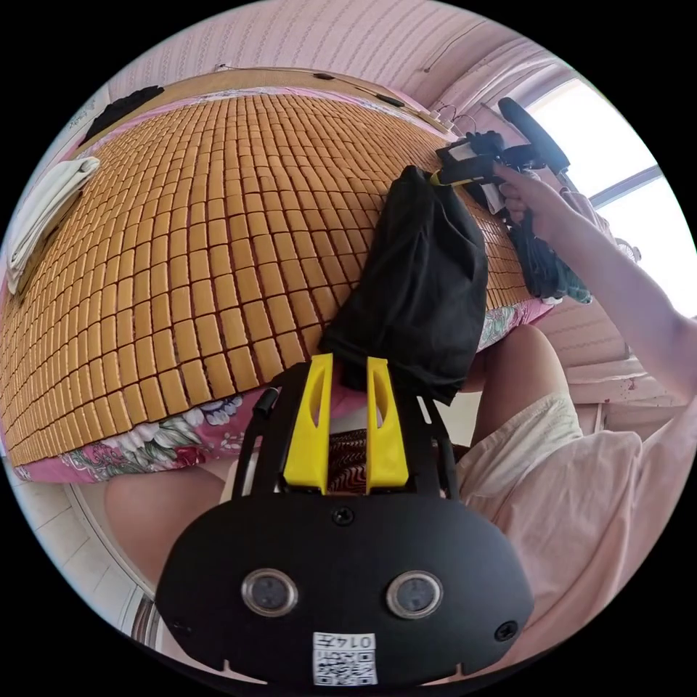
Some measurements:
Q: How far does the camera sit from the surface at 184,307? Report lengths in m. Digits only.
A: 0.158
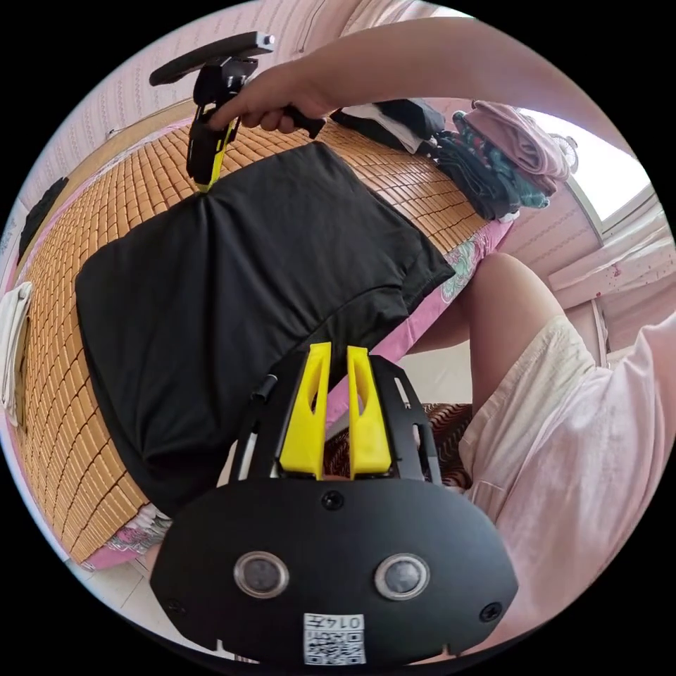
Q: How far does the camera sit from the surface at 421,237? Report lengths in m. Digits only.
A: 0.266
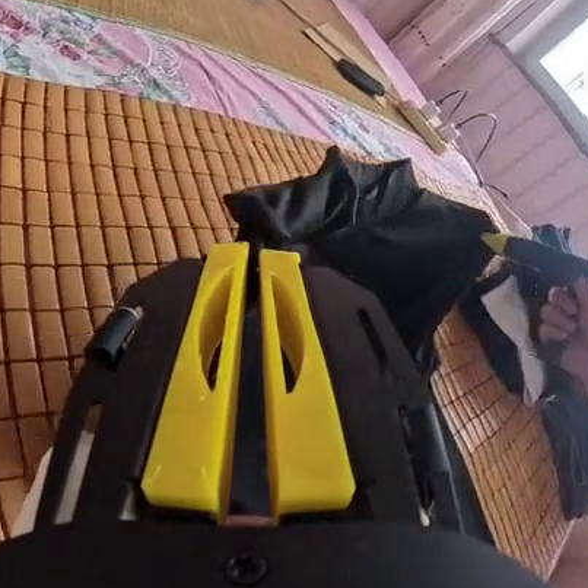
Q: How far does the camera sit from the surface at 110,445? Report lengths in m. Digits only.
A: 0.067
